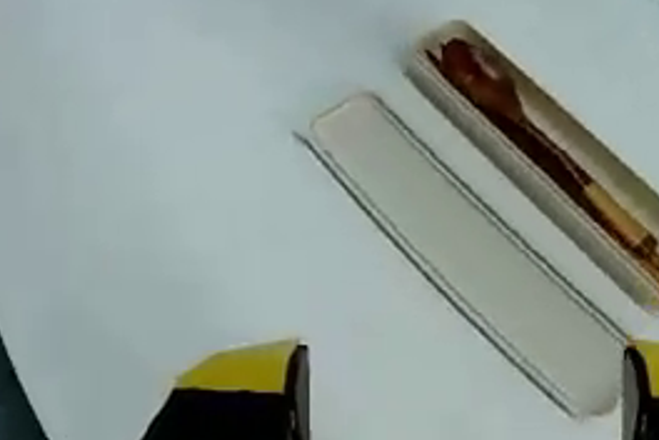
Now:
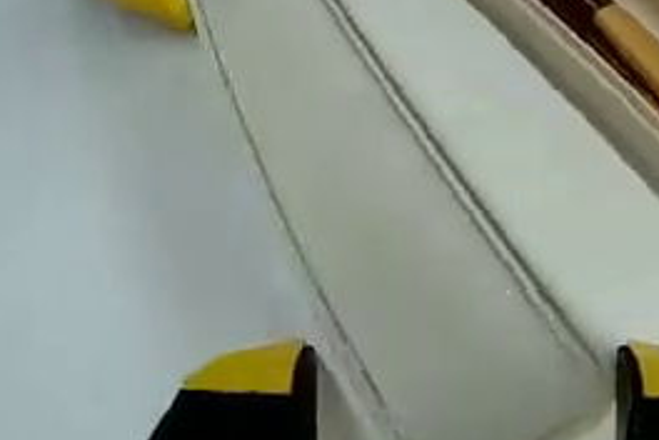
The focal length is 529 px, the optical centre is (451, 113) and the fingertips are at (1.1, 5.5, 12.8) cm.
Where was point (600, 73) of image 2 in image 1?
[583, 220]
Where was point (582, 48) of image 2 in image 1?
[577, 209]
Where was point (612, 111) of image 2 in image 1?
[590, 240]
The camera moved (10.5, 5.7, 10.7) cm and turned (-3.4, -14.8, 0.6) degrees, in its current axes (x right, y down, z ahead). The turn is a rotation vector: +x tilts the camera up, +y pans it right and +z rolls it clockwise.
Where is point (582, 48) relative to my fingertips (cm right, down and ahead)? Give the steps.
In image 1: (577, 209)
Lens distortion: small
Without the rotation = (577, 209) rotated by (3.4, 14.8, -0.6) degrees = (734, 183)
Disparity in x = 734 - 582 = 152 px
Pixels from centre = 734 - 451 = 283 px
Depth = (focal length * move right - pixels from centre * move ahead) / disparity = (529 * 10.5 - 283 * 10.7) / 152 = (5554.5 - 3028.1) / 152 = 2526.4 / 152 = 16.6 cm
Right of the camera = (x - centre x) * depth / focal length = (582 - 451) * 16.6 / 529 = 4.1 cm
Down from the camera = (y - centre y) * depth / focal length = (48 - 113) * 16.6 / 529 = -2.0 cm
From the fingertips = (right, down, depth) - fingertips = (4.1, -2.0, 16.6) - (1.1, 5.5, 12.8) = (3.0, -7.5, 3.8) cm
If I closed now, would that point be between the fingertips? no
